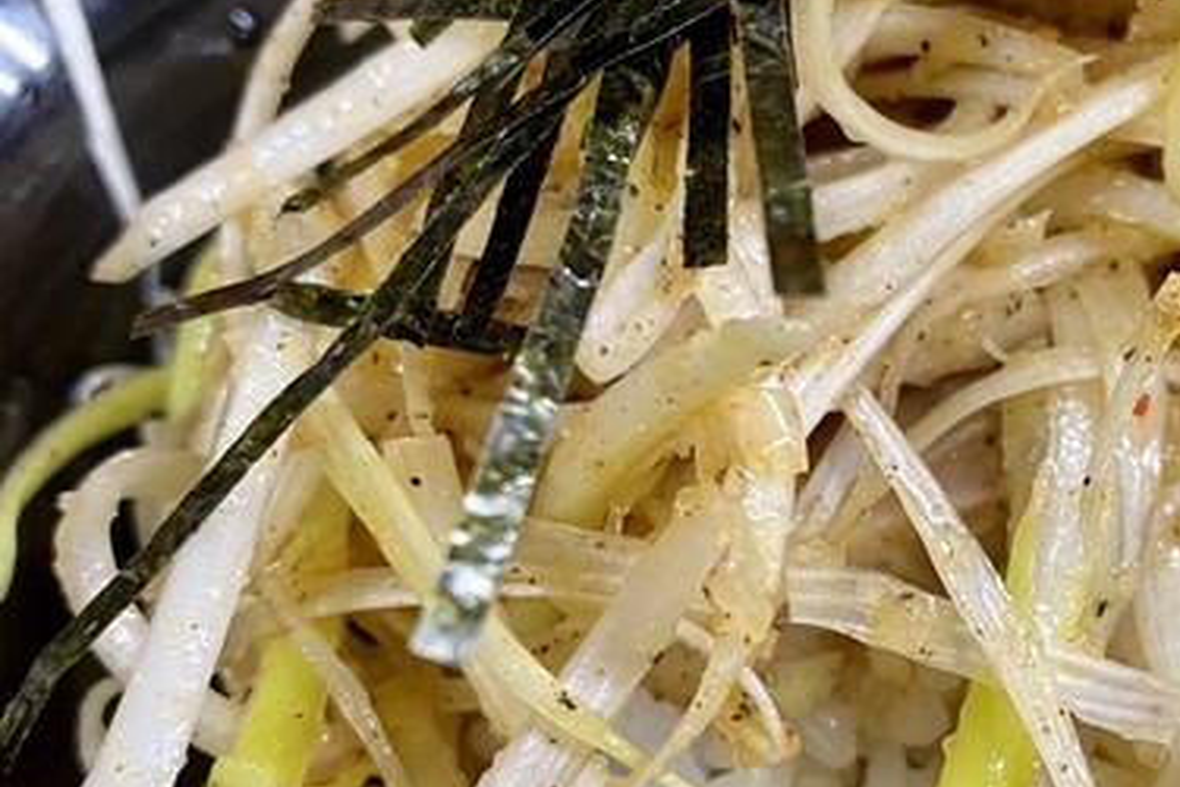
Question: What does the nori strip at 536,376 measure across? Use centimeters. Answer in JSON.
Answer: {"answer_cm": 0.3}

Question: Let me know the depth of the nori strip at 536,376. Use centimeters. Answer in JSON.
Answer: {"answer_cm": 16.7}

